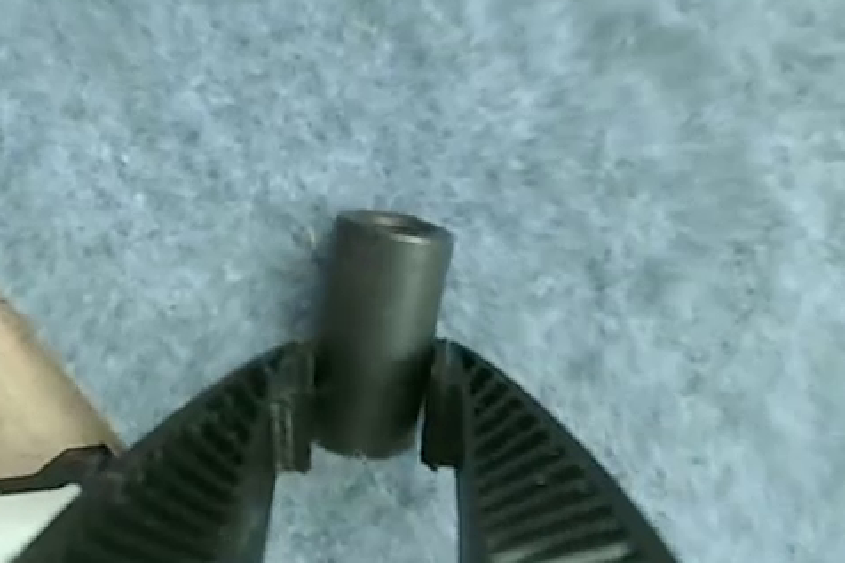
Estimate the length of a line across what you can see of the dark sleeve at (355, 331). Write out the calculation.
Actual size ~ 1.8 cm
Endpoints: (315, 323), (431, 346)
Size in pixels = sqrt((431 - 315)**2 + (346 - 323)**2) = 118 px
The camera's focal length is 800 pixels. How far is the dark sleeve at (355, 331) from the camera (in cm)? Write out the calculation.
Distance = focal length * actual size / size in pixels = 800 * 1.8 / 118 = 12.2 cm
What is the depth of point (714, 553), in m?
0.129
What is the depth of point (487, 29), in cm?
12.2
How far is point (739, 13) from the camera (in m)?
0.118
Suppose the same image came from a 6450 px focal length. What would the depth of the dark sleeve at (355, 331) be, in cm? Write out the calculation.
Distance = focal length * actual size / size in pixels = 6450 * 1.8 / 118 = 98.4 cm
